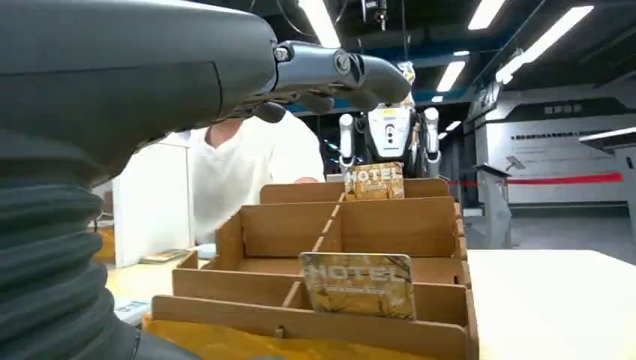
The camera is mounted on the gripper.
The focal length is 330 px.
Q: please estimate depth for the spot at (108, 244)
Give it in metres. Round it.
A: Depth: 0.61 metres.
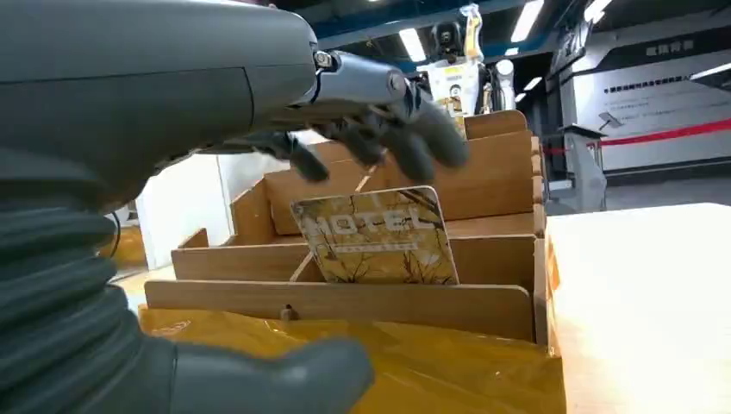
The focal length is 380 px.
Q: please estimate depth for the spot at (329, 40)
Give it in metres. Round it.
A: Depth: 4.38 metres.
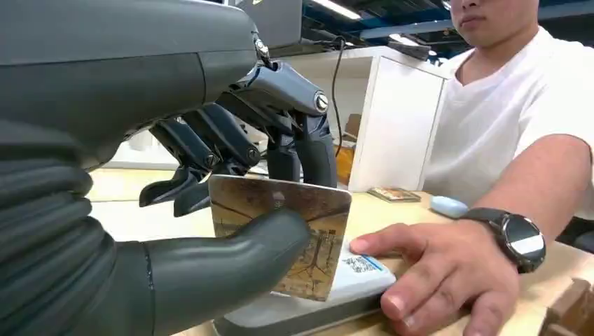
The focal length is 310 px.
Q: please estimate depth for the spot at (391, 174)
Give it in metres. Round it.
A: Depth: 0.55 metres.
